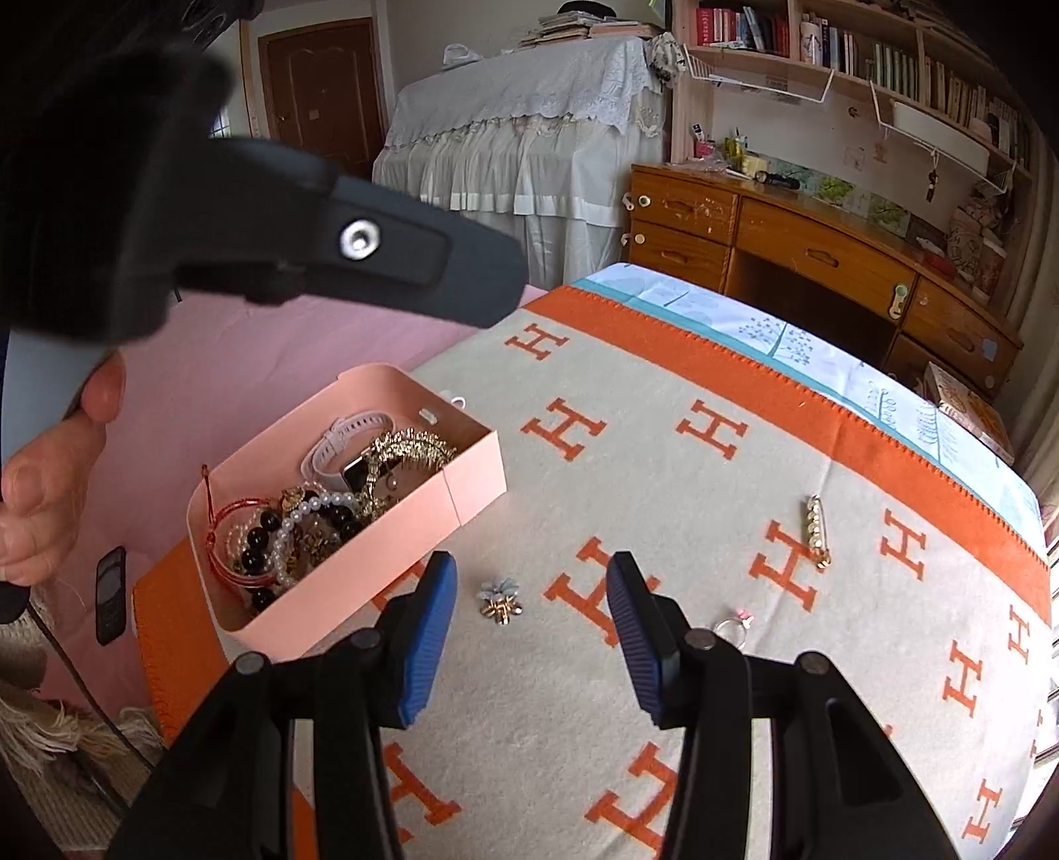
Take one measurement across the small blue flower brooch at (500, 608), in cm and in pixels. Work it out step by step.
Real size ≈ 2.3 cm
Endpoints: (494, 581), (505, 625)
Size in pixels = √((505 - 494)² + (625 - 581)²) = 45 px
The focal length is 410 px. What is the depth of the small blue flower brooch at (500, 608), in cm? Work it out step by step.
Distance = focal length × real size / size in pixels = 410 × 2.3 / 45 = 21.0 cm
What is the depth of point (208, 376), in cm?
64.4
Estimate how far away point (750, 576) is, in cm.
19.2
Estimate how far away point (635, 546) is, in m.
0.212
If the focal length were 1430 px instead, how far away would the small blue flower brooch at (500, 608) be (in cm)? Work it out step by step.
Distance = focal length × real size / size in pixels = 1430 × 2.3 / 45 = 73.1 cm
